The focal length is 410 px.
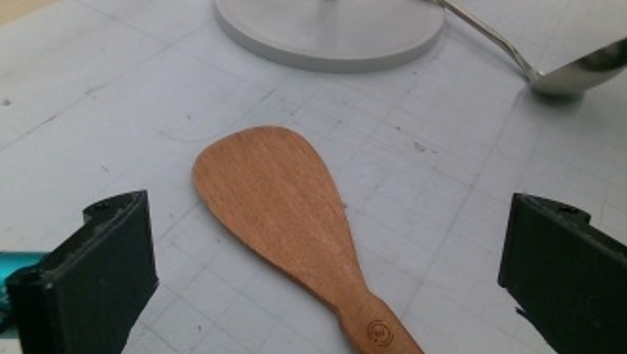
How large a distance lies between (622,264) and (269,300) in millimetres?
156

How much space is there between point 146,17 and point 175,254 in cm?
24.1

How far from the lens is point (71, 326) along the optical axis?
59 mm

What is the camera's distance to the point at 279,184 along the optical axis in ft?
0.781

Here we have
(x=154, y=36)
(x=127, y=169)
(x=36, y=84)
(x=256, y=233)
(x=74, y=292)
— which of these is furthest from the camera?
(x=154, y=36)

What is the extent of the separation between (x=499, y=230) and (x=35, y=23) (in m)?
0.389

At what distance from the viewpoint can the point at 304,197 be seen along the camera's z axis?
23.4 centimetres

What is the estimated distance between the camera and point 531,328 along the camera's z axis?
0.204 meters

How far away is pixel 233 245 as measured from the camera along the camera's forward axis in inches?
8.54

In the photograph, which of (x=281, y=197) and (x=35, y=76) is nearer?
(x=281, y=197)

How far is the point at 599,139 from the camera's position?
0.303 m

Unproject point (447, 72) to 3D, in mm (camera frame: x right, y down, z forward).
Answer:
(107, -83, 338)

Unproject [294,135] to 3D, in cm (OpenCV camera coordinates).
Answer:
(-1.2, -2.6, 26.3)

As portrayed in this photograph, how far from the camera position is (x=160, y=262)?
0.206 meters

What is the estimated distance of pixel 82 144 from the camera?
25.2 cm

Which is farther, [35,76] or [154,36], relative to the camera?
[154,36]

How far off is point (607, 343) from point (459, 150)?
221 millimetres

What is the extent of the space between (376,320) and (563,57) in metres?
0.308

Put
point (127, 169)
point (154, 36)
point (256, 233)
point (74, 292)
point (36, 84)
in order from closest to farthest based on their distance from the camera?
1. point (74, 292)
2. point (256, 233)
3. point (127, 169)
4. point (36, 84)
5. point (154, 36)

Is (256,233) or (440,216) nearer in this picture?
(256,233)

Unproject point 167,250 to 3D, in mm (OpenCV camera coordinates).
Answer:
(-77, 39, 211)

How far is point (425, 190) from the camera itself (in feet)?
0.837

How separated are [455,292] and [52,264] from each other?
0.195 meters
